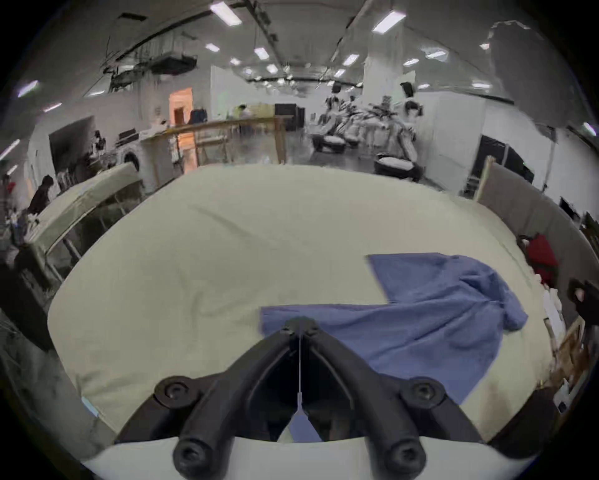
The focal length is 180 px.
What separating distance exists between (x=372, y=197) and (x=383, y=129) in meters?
3.372

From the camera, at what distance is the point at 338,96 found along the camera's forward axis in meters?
2.590

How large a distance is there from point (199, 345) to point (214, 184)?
1.961 ft

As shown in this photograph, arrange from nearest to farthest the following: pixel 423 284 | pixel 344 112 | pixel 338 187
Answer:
pixel 423 284 → pixel 338 187 → pixel 344 112

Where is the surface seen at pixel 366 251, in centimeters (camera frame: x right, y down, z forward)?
(14.9, 2.4, 38.0)

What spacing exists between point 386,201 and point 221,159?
9.511 ft

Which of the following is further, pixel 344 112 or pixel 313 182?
pixel 344 112

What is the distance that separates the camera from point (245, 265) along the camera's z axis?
323 millimetres

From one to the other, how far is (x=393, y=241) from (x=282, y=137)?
149.1 cm

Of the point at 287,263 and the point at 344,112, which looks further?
the point at 344,112

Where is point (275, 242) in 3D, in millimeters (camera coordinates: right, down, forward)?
(-52, 3, 382)

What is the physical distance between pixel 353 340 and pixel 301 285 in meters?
0.124

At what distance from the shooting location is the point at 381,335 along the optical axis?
0.736ft

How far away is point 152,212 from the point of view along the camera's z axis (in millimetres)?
457

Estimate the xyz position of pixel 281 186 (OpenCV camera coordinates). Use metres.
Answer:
(-0.067, -0.199, 0.628)

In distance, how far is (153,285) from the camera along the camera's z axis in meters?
0.257

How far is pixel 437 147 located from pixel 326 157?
2092 millimetres

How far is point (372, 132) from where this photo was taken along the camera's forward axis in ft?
10.569

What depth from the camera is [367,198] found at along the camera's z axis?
0.610 metres

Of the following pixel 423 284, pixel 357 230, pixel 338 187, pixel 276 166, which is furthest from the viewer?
pixel 276 166

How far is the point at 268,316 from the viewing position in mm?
248

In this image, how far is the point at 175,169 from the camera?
6.773ft

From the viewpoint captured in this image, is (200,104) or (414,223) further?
(200,104)
